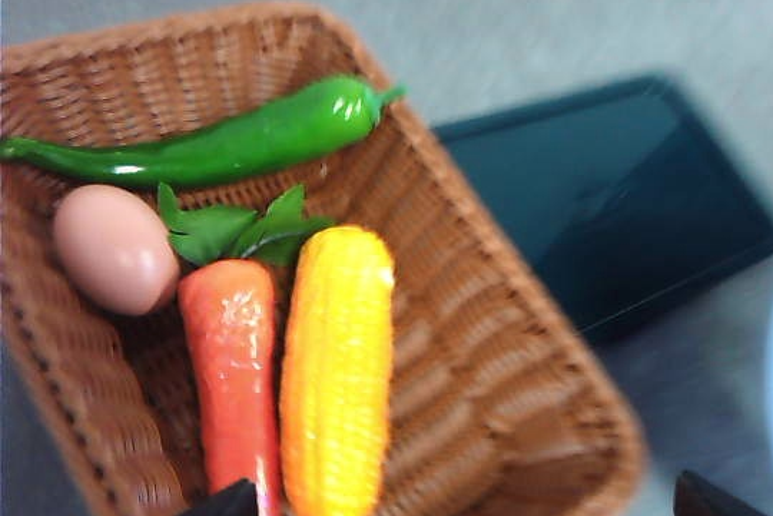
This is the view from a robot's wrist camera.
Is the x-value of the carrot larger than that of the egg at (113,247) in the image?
yes
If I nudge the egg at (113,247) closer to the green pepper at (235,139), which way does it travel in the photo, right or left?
right
